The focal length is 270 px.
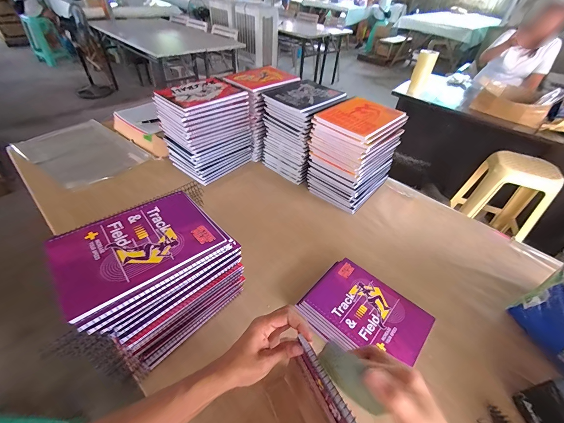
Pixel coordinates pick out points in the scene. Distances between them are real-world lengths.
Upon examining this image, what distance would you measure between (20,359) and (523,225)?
3.056 metres

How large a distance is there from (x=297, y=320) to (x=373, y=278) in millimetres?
282

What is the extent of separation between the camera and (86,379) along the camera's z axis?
4.040 feet

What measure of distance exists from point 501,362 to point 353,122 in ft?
1.890

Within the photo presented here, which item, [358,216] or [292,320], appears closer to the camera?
[292,320]

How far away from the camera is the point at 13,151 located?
93.7 centimetres

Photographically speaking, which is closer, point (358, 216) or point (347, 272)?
point (347, 272)

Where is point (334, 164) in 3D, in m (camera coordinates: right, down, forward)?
(0.144, -0.127, 0.722)

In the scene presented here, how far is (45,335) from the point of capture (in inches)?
53.80

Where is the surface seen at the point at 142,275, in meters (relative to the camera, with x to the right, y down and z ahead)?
(-0.184, 0.084, 0.348)

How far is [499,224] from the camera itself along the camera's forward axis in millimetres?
2205

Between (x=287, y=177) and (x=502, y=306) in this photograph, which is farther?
(x=287, y=177)

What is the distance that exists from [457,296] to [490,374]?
0.154 meters

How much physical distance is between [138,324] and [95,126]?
1.059 m

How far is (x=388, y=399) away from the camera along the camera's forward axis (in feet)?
0.766

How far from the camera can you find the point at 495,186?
172.6 cm

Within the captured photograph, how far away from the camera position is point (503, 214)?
7.112 ft

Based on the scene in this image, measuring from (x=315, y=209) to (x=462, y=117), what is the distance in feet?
6.751

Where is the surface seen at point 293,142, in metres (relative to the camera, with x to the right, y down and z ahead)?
(0.034, -0.207, 0.797)

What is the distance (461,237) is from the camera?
27.88 inches

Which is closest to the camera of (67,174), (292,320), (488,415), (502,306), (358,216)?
(292,320)

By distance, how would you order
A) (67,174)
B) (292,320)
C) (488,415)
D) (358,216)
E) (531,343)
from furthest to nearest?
(67,174) → (358,216) → (531,343) → (488,415) → (292,320)

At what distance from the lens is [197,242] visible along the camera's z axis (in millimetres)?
396
